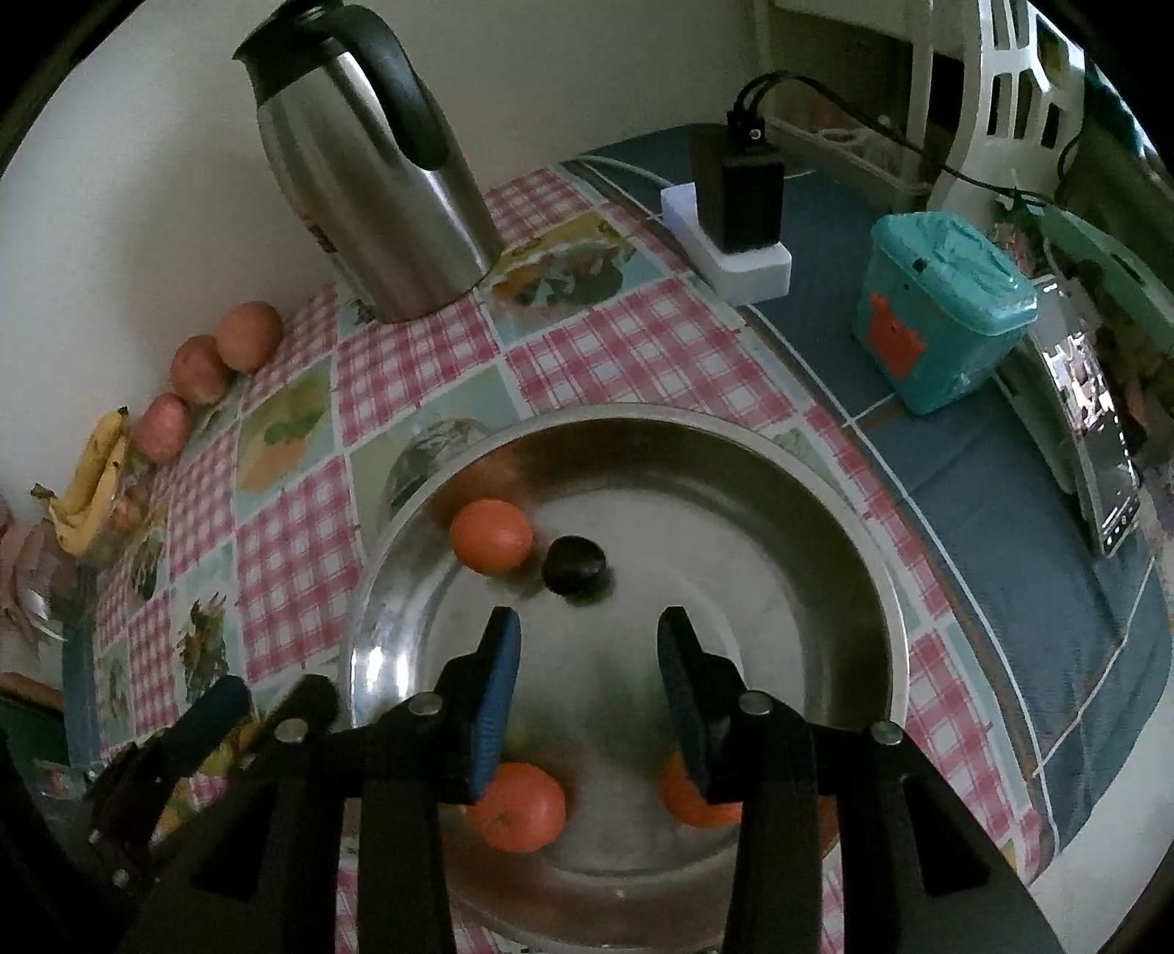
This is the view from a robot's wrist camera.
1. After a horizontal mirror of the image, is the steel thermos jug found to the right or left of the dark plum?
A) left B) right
B)
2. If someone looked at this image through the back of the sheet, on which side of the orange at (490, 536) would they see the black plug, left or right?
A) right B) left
B)
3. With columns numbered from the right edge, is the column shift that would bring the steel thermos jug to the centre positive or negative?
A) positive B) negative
B)
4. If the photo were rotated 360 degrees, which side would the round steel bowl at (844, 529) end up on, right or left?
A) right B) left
A)
